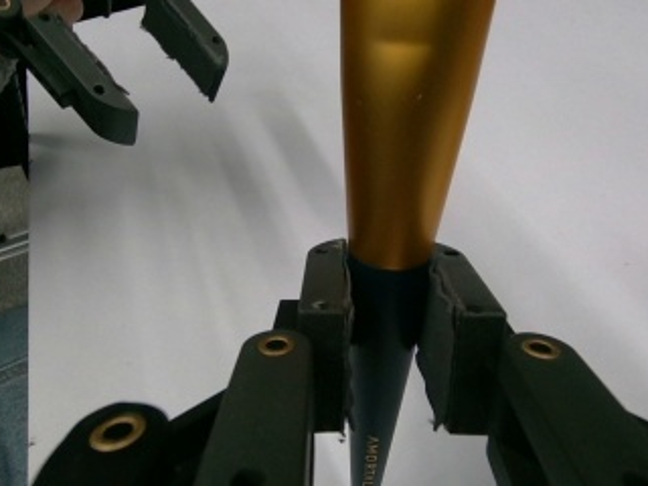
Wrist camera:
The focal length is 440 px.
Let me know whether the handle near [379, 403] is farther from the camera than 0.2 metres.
no
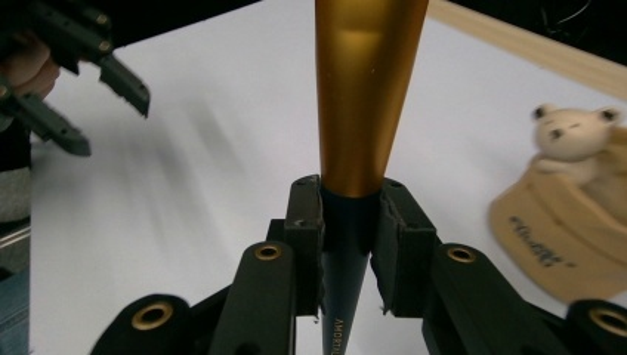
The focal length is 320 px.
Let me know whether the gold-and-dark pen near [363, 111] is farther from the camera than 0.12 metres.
no
